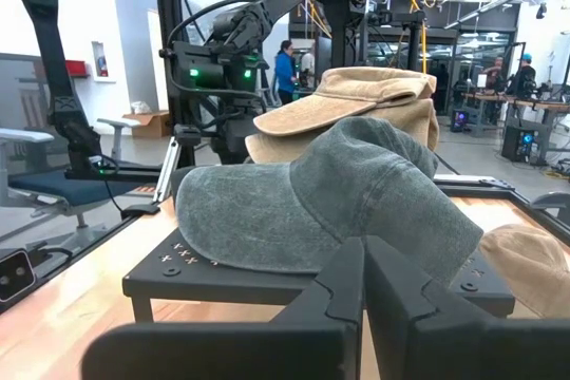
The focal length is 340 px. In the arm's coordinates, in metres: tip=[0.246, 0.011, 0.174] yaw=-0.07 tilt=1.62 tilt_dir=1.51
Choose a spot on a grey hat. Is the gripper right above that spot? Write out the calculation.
Grey hat: at (268, 215)
Going straight down, the gripper lands: below the image
Offset right in the image ~ -0.050 m
Offset up in the image ~ 0.100 m
Image right, in the arm's axes = (cos(yaw), sin(yaw)) = (cos(-0.07), sin(-0.07)) = (0.998, -0.070)
Image up, in the arm's axes = (-sin(yaw), cos(yaw)) = (0.070, 0.998)
Move = offset right * image right + offset up * image up = -0.050 * (0.998, -0.070) + 0.100 * (0.070, 0.998) = (-0.043, 0.103) m
Goal = tip + move = (0.246, 0.011) + (-0.043, 0.103) = (0.203, 0.114) m
Length of the move = sqrt((-0.043)**2 + 0.103**2) = 0.112 m
Lined up (within 0.02 m)? 0.112 >= 0.02, so no
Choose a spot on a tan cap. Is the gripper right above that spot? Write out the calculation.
Tan cap: at (364, 96)
Going straight down, the gripper lands: below the image
Offset right in the image ~ 0.016 m
Offset up in the image ~ 0.236 m
Image right, in the arm's axes = (cos(yaw), sin(yaw)) = (cos(-0.07), sin(-0.07)) = (0.998, -0.070)
Image up, in the arm's axes = (-sin(yaw), cos(yaw)) = (0.070, 0.998)
Move = offset right * image right + offset up * image up = 0.016 * (0.998, -0.070) + 0.236 * (0.070, 0.998) = (0.032, 0.234) m
Goal = tip + move = (0.246, 0.011) + (0.032, 0.234) = (0.278, 0.245) m
Length of the move = sqrt(0.032**2 + 0.234**2) = 0.236 m
Lined up (within 0.02 m)? 0.236 >= 0.02, so no
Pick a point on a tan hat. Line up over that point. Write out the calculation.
Tan hat: at (521, 249)
Going straight down, the gripper lands: below the image
Offset right in the image ~ 0.215 m
Offset up in the image ~ 0.261 m
Image right, in the arm's axes = (cos(yaw), sin(yaw)) = (cos(-0.07), sin(-0.07)) = (0.998, -0.070)
Image up, in the arm's axes = (-sin(yaw), cos(yaw)) = (0.070, 0.998)
Move = offset right * image right + offset up * image up = 0.215 * (0.998, -0.070) + 0.261 * (0.070, 0.998) = (0.233, 0.245) m
Goal = tip + move = (0.246, 0.011) + (0.233, 0.245) = (0.479, 0.256) m
Length of the move = sqrt(0.233**2 + 0.245**2) = 0.338 m
Lined up before the move (within 0.02 m)? 0.338 >= 0.02, so no
